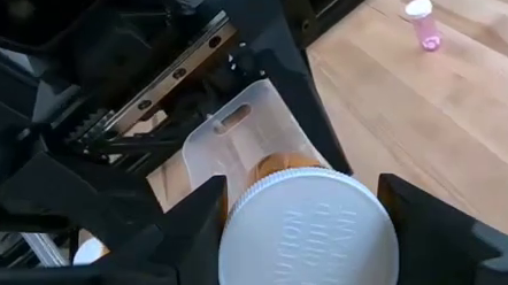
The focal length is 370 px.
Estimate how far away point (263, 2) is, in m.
0.153
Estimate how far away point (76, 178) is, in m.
0.155
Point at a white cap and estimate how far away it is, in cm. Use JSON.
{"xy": [308, 259], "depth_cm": 8.9}
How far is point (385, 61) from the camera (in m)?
0.477
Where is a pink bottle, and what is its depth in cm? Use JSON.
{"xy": [418, 10], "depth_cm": 41.0}
